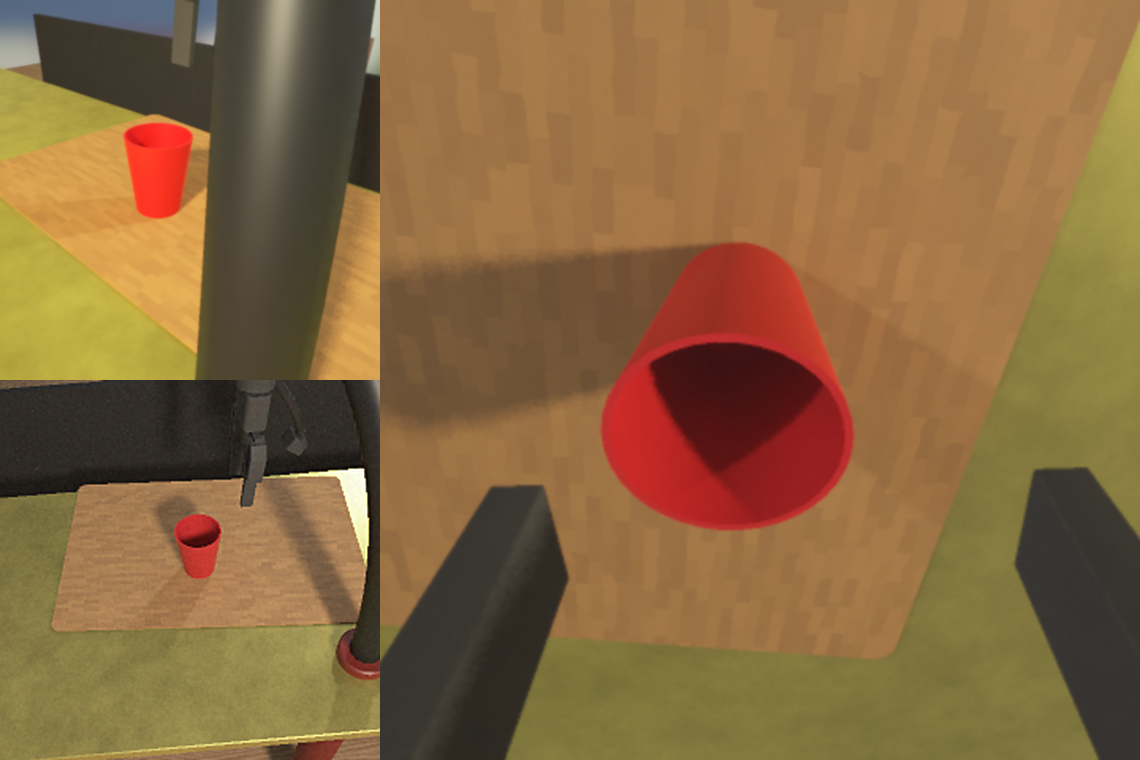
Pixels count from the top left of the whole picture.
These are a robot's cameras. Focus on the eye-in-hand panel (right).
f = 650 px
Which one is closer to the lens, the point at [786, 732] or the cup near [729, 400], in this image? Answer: the cup near [729, 400]
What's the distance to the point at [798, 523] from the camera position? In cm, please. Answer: 39.7cm
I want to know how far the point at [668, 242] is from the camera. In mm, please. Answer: 297mm
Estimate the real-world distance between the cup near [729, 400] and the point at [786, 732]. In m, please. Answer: 0.370m
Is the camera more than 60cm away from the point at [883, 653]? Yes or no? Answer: no
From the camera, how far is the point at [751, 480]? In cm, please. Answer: 26.4cm
